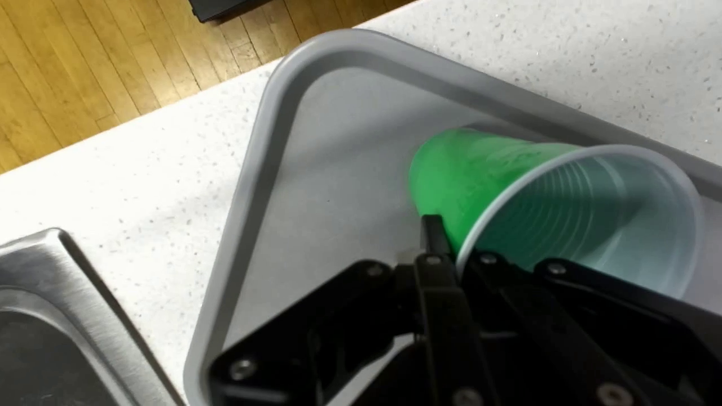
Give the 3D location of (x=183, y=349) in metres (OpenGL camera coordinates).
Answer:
(-0.134, -0.112, -0.304)

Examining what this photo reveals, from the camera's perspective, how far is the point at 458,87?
0.799ft

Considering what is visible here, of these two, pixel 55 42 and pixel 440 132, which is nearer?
pixel 440 132

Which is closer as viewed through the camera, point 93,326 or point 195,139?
point 195,139

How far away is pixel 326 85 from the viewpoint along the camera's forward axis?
252 millimetres

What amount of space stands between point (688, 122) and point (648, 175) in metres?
0.171

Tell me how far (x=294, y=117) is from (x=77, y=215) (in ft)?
0.522

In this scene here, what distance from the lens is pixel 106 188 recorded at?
26.8 centimetres

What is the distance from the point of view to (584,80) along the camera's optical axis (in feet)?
0.857

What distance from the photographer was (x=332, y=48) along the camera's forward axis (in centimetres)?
23.4

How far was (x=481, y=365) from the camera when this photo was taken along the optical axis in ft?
0.253

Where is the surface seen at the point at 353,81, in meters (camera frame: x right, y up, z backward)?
(-0.007, 0.072, -0.252)

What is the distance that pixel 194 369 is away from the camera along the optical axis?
0.289m

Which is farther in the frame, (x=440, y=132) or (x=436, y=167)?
(x=440, y=132)

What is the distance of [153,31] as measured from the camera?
1.034 meters

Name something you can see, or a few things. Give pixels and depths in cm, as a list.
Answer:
- green cup [452,175]: 17.5 cm

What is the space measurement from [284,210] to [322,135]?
56mm

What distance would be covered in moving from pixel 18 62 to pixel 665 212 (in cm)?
137.1
